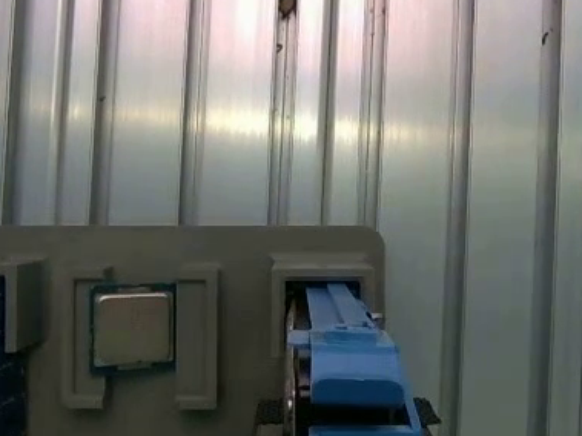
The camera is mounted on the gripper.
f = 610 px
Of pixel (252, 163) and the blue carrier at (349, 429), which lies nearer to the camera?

the blue carrier at (349, 429)

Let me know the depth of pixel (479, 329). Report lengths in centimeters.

It's about 27.3 centimeters away.

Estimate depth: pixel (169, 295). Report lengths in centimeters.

Pixel (169, 295) sits about 26.2 centimeters away.

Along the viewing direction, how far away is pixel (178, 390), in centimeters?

26.0 centimeters, roughly.

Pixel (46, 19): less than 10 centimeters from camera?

No

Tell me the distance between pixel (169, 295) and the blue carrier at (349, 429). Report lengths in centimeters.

Roughly 15.4 centimeters.

